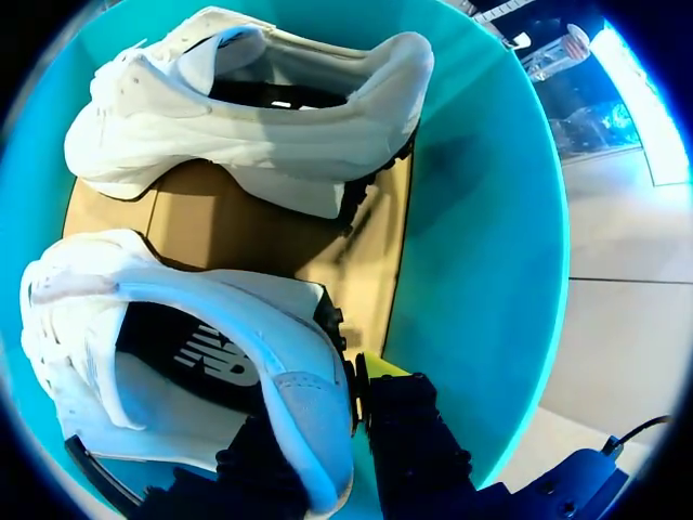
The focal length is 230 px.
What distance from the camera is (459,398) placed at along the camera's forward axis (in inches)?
3.70

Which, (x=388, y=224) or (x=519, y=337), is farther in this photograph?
(x=388, y=224)

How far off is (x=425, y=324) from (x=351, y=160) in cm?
10.9

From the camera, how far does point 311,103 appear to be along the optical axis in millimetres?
122

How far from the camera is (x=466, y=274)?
11.4 centimetres

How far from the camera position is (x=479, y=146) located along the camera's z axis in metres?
0.11

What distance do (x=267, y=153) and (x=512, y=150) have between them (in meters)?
0.12

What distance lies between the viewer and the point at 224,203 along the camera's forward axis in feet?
0.49

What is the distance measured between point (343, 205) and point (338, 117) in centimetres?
9.6

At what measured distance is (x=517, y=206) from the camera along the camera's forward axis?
0.08 m

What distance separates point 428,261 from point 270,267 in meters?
0.11

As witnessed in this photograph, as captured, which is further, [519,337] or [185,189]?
[185,189]

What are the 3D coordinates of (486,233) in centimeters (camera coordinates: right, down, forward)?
(7.5, -1.7, 10.3)

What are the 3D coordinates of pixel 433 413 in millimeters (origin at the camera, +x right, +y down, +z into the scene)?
(31, 51, 63)

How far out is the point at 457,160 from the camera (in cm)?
13.1

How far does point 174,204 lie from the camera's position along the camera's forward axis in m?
0.14

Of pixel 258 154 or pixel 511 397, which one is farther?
pixel 258 154

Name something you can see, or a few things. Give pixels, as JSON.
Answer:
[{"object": "shoe", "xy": [161, 325]}]
